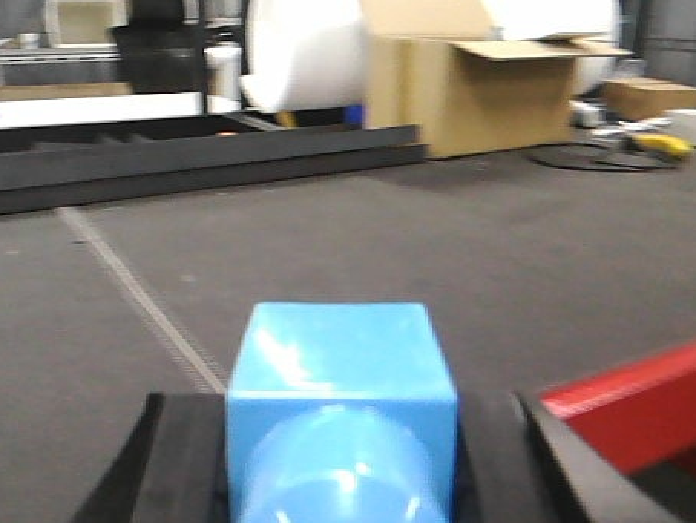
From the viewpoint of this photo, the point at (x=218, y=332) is 0.818 metres away.
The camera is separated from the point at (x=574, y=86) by 1.877 metres.
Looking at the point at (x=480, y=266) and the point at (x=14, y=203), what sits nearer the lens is the point at (x=480, y=266).
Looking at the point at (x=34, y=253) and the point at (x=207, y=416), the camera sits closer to the point at (x=207, y=416).
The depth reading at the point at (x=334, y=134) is 1.537 metres.
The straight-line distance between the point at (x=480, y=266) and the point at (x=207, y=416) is 0.947 metres.
